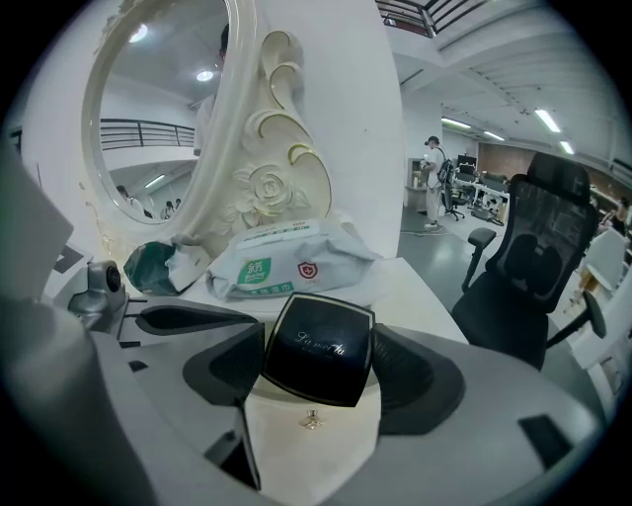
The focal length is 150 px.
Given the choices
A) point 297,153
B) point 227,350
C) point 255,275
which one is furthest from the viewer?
point 297,153

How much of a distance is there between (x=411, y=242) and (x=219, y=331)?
2.14 metres

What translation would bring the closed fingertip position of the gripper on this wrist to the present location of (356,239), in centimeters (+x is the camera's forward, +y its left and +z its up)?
(3.8, -4.6, 6.6)

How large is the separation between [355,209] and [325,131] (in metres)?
0.14

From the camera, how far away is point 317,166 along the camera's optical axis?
18.2cm

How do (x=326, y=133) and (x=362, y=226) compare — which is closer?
(x=326, y=133)

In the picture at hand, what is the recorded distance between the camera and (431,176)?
2049 millimetres

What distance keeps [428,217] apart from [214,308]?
3188 millimetres

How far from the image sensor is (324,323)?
0.296ft

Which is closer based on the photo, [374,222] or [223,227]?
[223,227]

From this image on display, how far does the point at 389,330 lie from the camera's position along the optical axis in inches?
2.86

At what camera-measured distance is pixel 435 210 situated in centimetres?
219.5

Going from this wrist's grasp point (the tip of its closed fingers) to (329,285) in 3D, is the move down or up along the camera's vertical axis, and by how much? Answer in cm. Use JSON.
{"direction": "up", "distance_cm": 2.1}

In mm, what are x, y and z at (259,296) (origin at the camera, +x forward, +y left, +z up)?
(153, 64, -48)

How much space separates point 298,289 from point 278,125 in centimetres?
20.0

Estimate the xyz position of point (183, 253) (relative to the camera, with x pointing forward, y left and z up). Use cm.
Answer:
(17.5, 19.6, -0.1)

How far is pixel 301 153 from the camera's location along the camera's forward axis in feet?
0.57

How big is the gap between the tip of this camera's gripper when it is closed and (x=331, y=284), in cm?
4.9

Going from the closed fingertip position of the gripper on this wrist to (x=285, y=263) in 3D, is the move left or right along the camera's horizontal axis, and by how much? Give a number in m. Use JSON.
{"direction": "left", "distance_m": 0.021}

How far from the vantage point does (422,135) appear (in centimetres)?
220.9

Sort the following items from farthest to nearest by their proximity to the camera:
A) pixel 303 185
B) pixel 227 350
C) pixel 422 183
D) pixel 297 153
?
pixel 422 183, pixel 303 185, pixel 297 153, pixel 227 350

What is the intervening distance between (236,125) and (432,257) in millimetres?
1949

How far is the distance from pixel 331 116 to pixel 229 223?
0.766 ft

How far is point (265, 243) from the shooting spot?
14.5cm

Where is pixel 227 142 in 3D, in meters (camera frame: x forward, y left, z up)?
(0.150, 0.117, 0.143)

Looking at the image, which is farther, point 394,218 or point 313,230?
point 394,218

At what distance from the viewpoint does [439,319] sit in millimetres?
176
